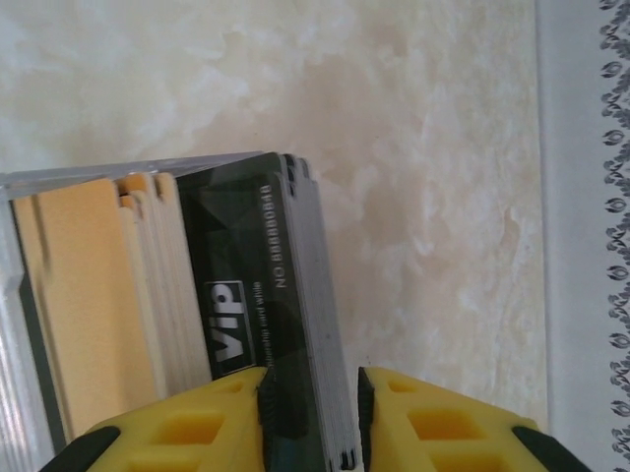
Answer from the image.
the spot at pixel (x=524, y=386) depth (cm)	32.1
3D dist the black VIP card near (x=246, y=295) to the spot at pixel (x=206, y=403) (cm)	3.8
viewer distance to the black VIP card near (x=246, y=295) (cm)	10.8
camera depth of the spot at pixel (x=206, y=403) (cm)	7.2
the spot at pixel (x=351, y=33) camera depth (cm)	21.8
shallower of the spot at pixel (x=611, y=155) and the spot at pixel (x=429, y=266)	spot at pixel (x=429, y=266)
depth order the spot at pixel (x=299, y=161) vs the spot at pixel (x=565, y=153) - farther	spot at pixel (x=565, y=153)
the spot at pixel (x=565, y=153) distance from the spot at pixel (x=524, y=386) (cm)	21.5
